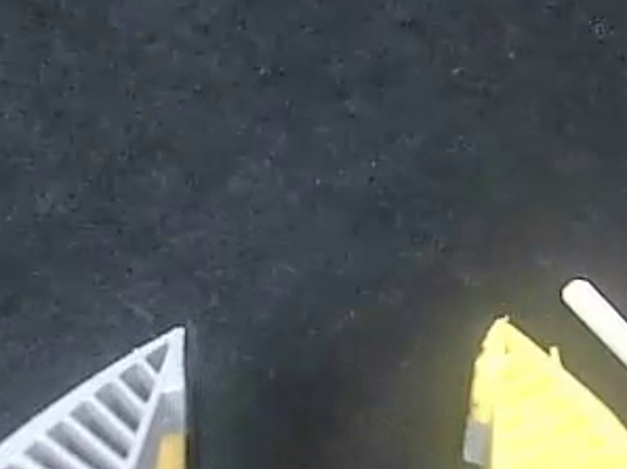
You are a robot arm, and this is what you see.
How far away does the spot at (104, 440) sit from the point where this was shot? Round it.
~11 cm
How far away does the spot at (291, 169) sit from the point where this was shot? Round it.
~18 cm
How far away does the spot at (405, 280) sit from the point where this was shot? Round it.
~18 cm
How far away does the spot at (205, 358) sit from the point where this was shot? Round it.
~17 cm
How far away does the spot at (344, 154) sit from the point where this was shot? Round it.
~18 cm
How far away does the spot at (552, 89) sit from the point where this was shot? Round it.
~20 cm
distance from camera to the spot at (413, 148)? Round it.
~19 cm
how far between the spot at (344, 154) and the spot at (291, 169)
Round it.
~1 cm
